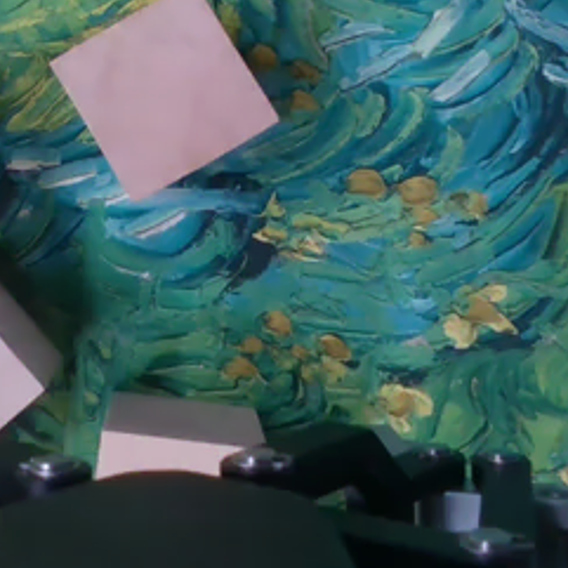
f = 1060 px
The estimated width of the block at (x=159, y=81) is 6 cm.
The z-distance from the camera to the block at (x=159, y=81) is 36 cm.
